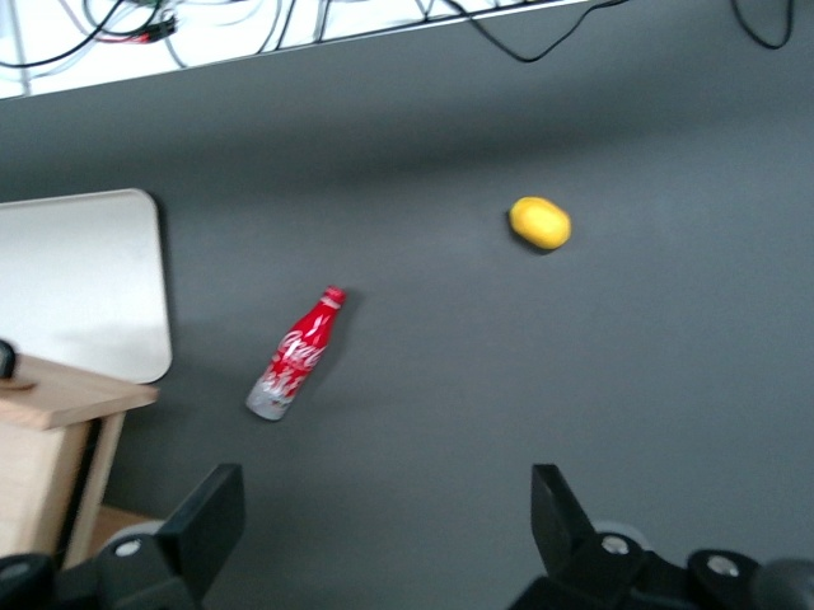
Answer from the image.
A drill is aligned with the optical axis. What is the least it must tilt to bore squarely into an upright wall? 88°
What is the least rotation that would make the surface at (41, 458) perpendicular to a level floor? 84°
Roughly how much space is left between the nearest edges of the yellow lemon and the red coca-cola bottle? 239 millimeters
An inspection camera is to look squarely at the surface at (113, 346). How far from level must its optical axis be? 90°
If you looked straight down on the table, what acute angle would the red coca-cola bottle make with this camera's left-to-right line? 57°
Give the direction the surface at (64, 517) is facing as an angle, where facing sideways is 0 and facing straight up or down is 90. 9°
